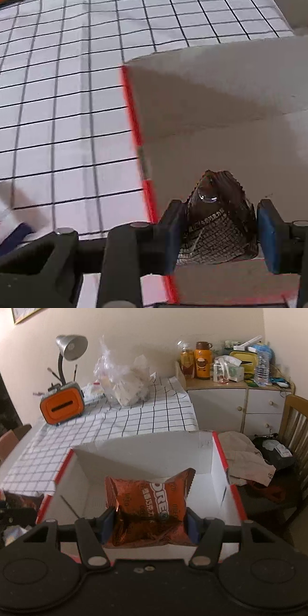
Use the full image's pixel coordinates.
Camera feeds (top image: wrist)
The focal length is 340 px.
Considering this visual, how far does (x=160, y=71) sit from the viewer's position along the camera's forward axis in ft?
1.023

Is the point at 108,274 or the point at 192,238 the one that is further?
the point at 192,238

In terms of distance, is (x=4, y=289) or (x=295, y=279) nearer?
(x=4, y=289)

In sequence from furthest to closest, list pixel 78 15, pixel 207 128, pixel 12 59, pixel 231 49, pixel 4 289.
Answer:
pixel 78 15 > pixel 12 59 > pixel 207 128 > pixel 231 49 > pixel 4 289

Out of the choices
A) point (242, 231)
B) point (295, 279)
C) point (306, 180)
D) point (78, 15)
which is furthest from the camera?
point (78, 15)

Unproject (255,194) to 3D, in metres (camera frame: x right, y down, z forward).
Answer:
(0.101, 0.041, 0.330)

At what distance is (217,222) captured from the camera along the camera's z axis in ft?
0.425

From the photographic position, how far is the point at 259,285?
0.276m

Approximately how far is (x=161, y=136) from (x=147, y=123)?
0.028m

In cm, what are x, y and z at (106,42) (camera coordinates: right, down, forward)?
(-7.5, -16.6, 49.5)

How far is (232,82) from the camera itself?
1.101ft

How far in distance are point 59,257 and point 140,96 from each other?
0.839 feet

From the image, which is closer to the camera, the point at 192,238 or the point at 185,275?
the point at 192,238

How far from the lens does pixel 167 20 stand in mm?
521

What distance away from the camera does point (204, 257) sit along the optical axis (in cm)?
13.7

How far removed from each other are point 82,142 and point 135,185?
8.5 cm

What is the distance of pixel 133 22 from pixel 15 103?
0.228 m

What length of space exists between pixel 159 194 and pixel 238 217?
0.212 m

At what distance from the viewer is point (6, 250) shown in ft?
1.007

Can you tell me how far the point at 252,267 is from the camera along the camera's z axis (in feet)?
0.940

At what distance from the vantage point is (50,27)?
21.03 inches

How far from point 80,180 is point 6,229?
0.311 ft

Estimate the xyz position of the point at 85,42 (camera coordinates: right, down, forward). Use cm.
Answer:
(-10.8, -16.7, 49.9)
